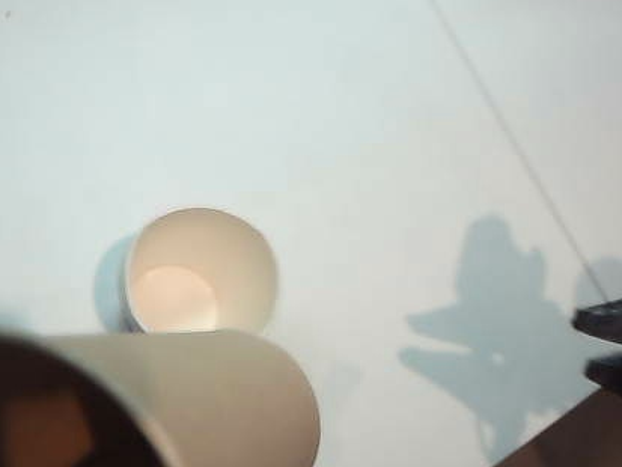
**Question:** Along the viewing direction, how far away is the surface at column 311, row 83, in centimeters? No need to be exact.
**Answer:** Roughly 50 cm.

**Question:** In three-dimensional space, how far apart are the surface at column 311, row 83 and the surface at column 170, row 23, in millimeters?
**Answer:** Somewhere around 105 mm.

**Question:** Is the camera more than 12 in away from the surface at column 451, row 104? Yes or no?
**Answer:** yes

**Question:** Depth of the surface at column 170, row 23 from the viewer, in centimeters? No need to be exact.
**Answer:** Depth: 47 cm.

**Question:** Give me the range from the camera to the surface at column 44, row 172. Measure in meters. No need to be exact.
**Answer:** Looks like 0.40 m.

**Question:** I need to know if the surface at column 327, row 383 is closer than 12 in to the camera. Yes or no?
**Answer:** no

